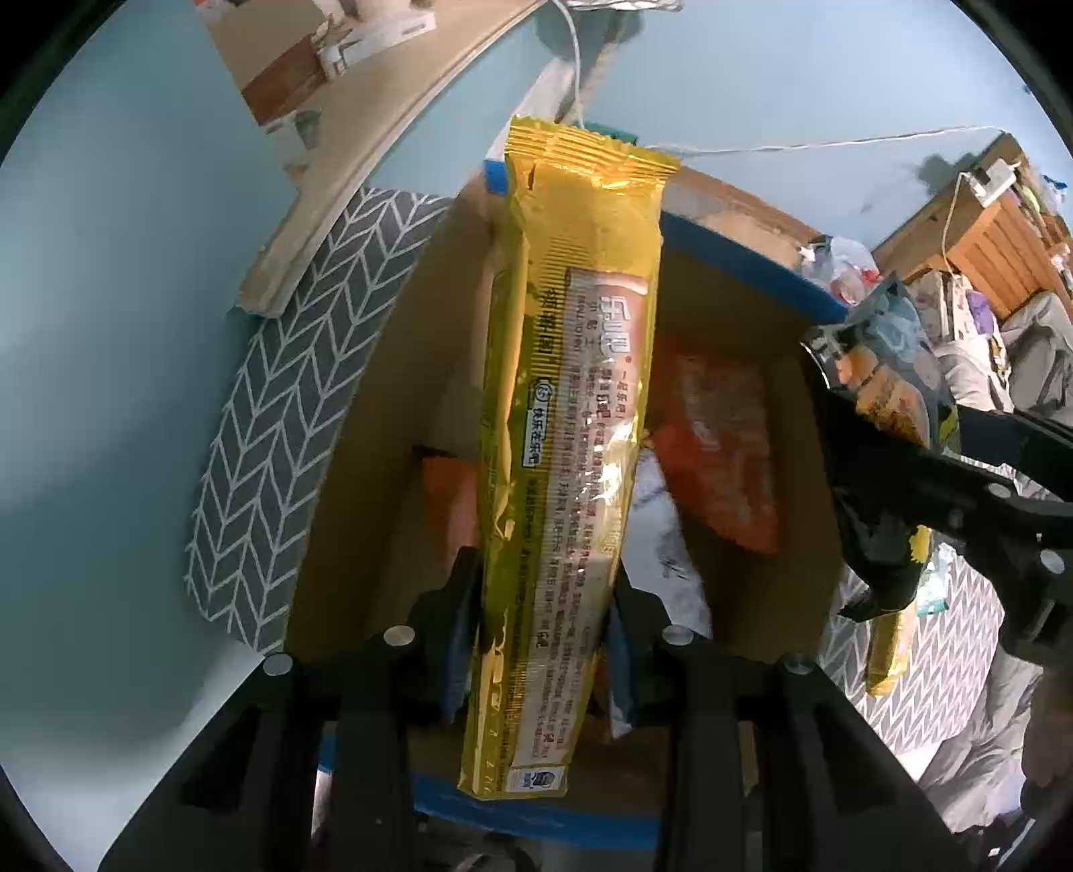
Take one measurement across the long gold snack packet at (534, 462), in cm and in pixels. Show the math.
True span: about 3.0 cm
Edge pixels: (481, 455), (632, 476)
Apparent span = sqrt((632 - 481)^2 + (476 - 455)^2) = 152 px
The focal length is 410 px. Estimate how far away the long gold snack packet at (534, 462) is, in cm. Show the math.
Depth = focal length * true span / apparent span = 410 * 3.0 / 152 = 8.1 cm
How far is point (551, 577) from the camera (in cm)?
8.2
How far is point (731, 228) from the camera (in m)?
1.11
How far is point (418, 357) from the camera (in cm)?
19.6
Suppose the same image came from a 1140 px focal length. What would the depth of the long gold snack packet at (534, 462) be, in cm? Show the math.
Depth = focal length * true span / apparent span = 1140 * 3.0 / 152 = 22.5 cm
